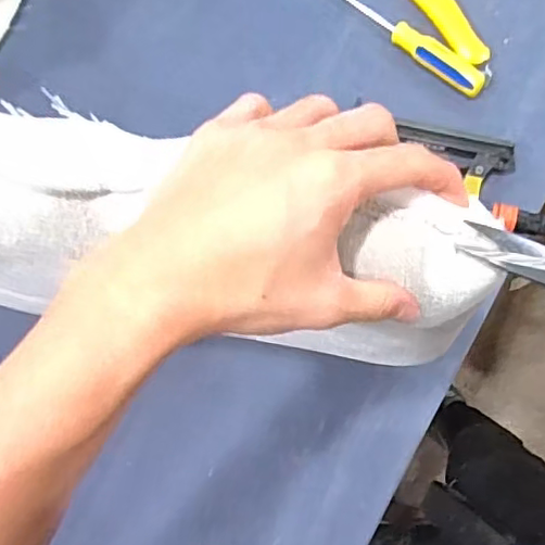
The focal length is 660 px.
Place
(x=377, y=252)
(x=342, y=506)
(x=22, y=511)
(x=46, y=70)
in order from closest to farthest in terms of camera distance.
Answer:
(x=22, y=511) < (x=377, y=252) < (x=342, y=506) < (x=46, y=70)

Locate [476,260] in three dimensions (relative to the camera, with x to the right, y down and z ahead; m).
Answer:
(0.101, -0.006, 0.317)

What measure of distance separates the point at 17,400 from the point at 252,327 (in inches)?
3.75

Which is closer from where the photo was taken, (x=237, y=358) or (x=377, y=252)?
(x=377, y=252)

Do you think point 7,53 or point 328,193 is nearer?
point 328,193

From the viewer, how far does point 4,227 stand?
387 millimetres

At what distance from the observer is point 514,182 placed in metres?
0.694

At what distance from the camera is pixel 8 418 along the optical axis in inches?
11.11

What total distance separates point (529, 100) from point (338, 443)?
429 millimetres

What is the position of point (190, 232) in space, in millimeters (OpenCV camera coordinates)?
(-31, -15, 279)

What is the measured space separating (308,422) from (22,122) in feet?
1.443

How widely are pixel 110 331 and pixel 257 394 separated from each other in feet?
1.471

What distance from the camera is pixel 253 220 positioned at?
0.913 feet

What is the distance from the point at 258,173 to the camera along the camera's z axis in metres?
0.289

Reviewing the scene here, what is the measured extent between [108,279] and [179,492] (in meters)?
0.490

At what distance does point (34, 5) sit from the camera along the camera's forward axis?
844 millimetres

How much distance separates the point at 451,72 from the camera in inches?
28.44

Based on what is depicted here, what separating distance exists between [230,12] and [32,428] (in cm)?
63.4

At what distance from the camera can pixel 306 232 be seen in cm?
28.2

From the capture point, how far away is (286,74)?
30.87 inches

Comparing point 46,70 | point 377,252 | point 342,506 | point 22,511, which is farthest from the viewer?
point 46,70

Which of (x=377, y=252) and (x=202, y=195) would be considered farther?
(x=377, y=252)

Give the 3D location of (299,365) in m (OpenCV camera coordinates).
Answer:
(0.030, 0.099, 0.698)
